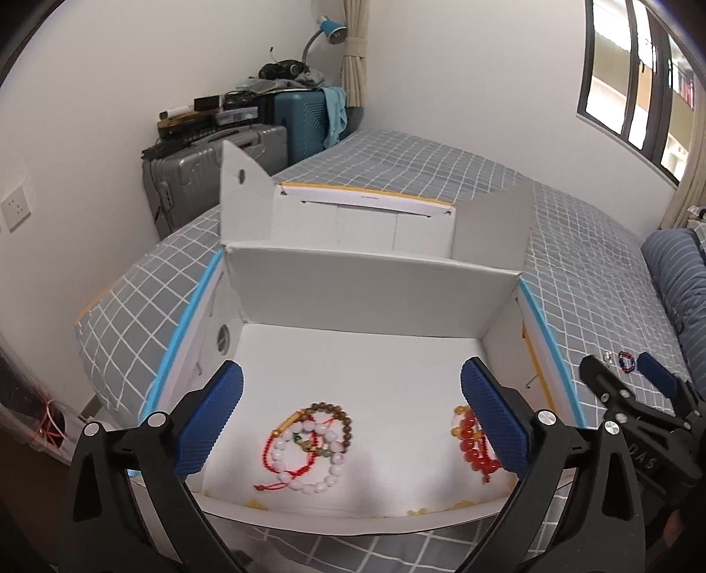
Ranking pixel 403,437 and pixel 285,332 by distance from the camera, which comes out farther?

Probably pixel 285,332.

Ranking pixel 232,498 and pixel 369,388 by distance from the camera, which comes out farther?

Probably pixel 369,388.

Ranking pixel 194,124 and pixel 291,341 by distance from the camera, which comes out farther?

Probably pixel 194,124.

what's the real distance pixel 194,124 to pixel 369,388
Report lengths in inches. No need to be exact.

Somewhere around 33 in.

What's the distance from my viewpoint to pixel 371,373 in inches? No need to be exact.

It's about 12 in away.

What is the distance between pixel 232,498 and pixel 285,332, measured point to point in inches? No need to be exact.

Approximately 8 in.

